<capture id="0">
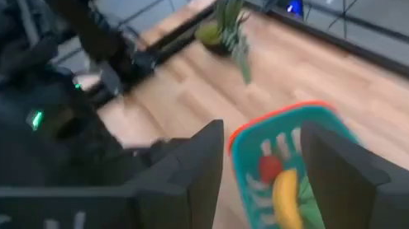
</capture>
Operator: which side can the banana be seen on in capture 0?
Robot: Right.
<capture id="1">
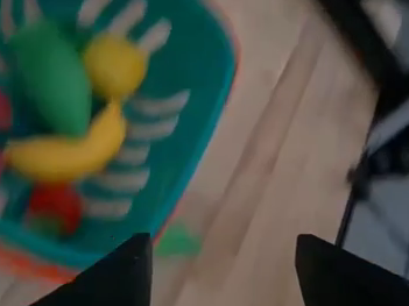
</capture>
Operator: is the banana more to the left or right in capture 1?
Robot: Left.
